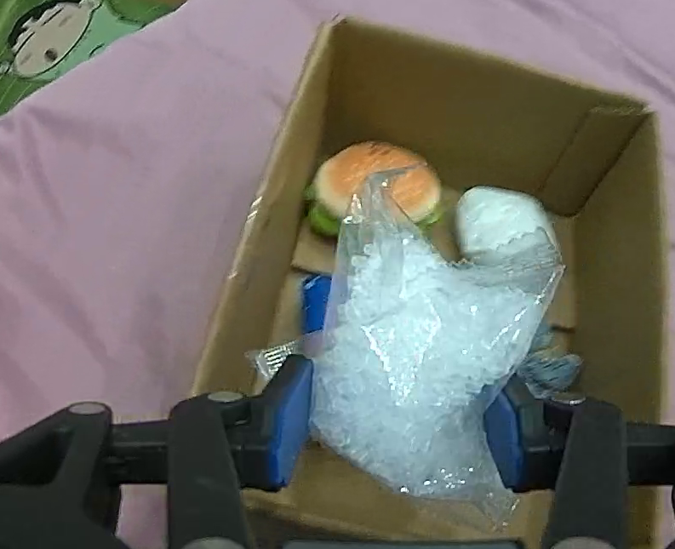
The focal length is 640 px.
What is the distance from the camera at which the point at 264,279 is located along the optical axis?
0.801ft

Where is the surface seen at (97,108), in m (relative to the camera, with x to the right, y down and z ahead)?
(-0.138, -0.091, 0.333)

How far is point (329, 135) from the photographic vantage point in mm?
320

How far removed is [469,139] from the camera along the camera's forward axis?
0.298 meters

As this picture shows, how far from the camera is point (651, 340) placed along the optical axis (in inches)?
8.42

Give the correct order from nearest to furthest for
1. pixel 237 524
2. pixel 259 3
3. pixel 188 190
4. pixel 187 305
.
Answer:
pixel 237 524, pixel 187 305, pixel 188 190, pixel 259 3

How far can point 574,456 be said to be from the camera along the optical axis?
80mm

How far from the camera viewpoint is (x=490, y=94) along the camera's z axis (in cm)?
27.2

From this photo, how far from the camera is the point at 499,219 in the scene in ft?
0.962

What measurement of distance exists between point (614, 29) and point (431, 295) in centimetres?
37.4

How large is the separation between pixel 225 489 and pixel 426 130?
25.2 centimetres

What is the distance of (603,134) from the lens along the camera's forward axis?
0.271m

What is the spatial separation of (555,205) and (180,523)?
29.3 centimetres

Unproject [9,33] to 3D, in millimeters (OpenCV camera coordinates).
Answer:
(-579, -399, 935)

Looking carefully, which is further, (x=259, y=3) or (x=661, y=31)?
(x=661, y=31)

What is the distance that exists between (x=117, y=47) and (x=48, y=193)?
0.371 ft

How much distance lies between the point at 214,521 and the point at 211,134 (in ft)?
0.954

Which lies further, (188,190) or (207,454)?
(188,190)

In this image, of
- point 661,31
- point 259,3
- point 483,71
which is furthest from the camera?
point 661,31

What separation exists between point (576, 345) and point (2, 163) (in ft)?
1.019

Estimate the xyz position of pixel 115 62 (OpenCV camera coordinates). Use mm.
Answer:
(-137, -125, 352)

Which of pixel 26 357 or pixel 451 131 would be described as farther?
pixel 451 131

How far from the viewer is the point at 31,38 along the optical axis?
3.063 feet
